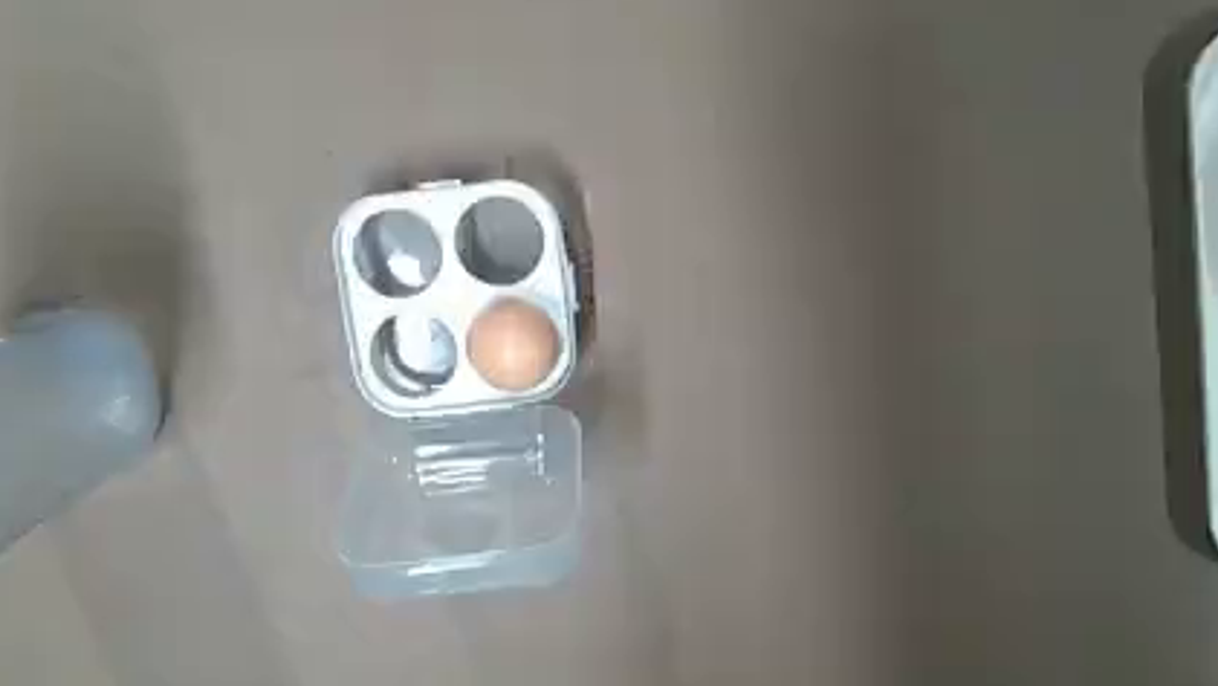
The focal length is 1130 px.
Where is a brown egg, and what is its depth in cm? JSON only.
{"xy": [516, 345], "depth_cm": 49.1}
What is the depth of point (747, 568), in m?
0.569
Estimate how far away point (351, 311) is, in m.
0.518
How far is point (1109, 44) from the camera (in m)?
0.500
